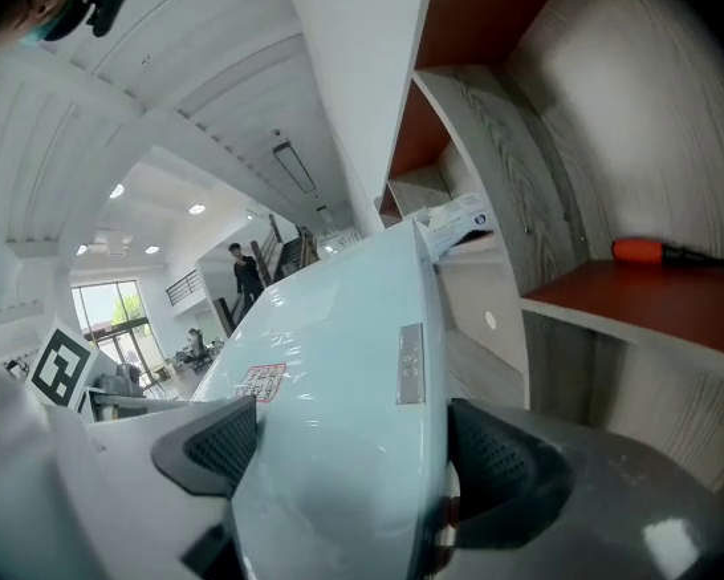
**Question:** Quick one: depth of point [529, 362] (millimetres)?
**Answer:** Around 176 mm.

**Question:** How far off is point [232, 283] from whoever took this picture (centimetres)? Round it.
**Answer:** Around 343 cm.

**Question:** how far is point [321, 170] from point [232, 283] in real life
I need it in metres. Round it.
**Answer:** Around 2.59 m.

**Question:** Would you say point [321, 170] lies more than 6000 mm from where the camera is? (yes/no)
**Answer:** No.

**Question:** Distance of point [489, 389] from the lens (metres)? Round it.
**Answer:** Around 0.39 m.

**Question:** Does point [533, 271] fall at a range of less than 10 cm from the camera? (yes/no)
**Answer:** No.

